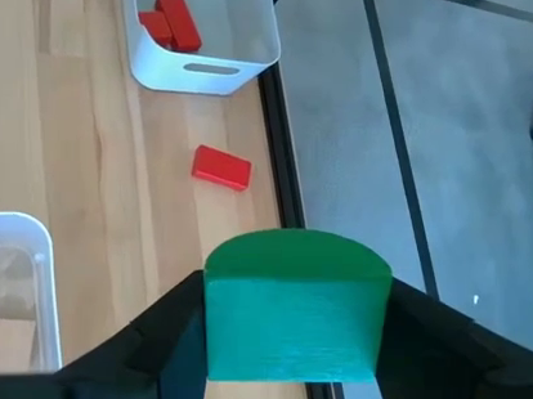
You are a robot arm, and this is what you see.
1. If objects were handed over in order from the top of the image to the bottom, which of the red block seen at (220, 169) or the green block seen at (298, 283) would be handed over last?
the green block
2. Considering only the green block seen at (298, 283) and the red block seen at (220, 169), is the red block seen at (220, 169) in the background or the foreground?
the background
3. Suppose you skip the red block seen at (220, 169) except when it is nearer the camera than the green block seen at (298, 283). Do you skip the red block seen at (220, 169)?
yes
